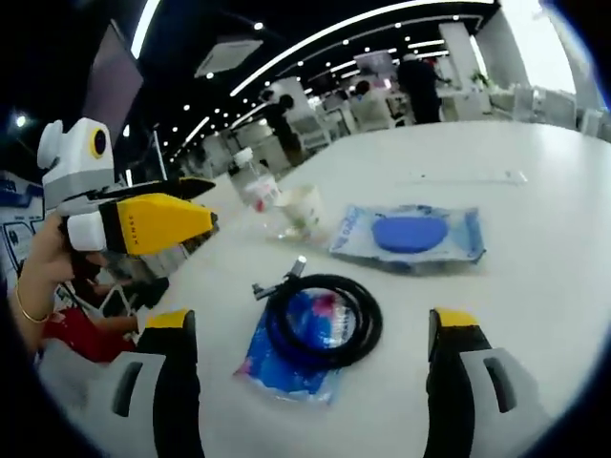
[request] From this vantage point, how far off is the spot at <347, 323>?
Options: 186 mm | 339 mm | 1135 mm | 621 mm
[reply] 186 mm
[request] From this vantage point, how far off is the spot at <202, 290>?
Options: 333 mm | 522 mm
[reply] 333 mm
[request] From this vantage point, how far off is the spot at <475, 204>?
Options: 237 mm | 125 mm
[reply] 237 mm
[request] From this vantage point, how far off is the spot at <450, 166>?
Options: 212 mm | 361 mm | 613 mm
[reply] 361 mm
[request] From this vantage point, how far off is the spot at <228, 259>?
Options: 247 mm | 400 mm
[reply] 400 mm
